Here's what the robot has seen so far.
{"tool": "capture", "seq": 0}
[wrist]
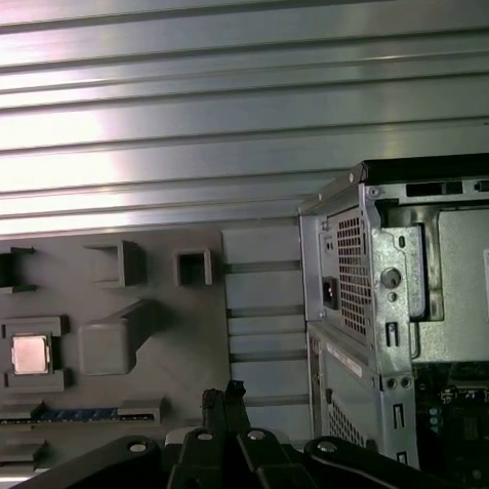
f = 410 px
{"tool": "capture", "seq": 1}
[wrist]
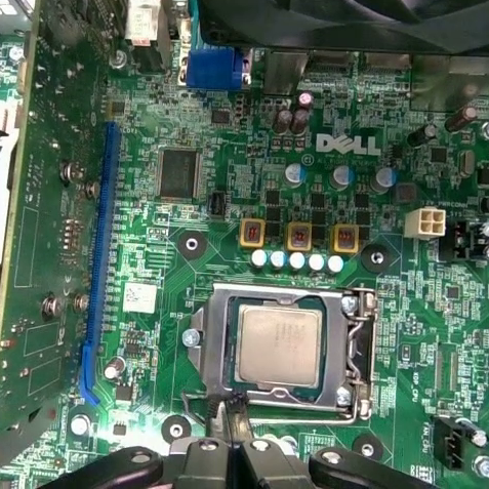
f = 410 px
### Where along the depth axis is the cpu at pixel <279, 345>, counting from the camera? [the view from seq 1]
Around 15.7 centimetres.

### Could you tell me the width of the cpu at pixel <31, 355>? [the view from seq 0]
roughly 3.4 centimetres

